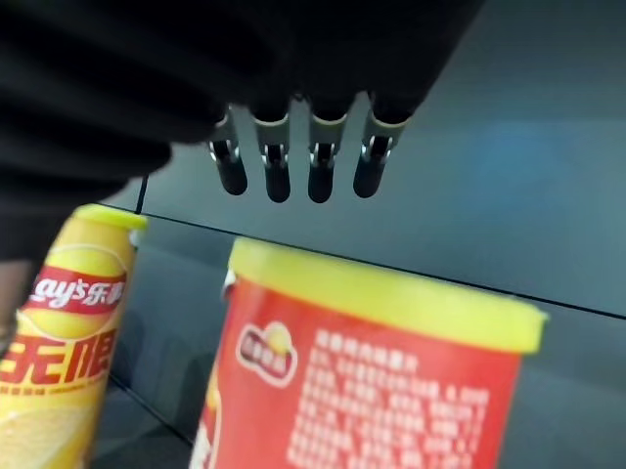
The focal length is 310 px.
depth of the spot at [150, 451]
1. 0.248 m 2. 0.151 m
1.
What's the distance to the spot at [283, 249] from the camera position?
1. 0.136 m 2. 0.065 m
2.
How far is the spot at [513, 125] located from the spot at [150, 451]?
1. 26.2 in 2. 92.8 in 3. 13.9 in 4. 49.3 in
3.
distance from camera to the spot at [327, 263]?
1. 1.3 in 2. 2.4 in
2.
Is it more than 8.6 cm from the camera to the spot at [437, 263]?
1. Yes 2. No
1.
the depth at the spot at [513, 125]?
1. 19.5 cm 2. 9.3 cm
1.
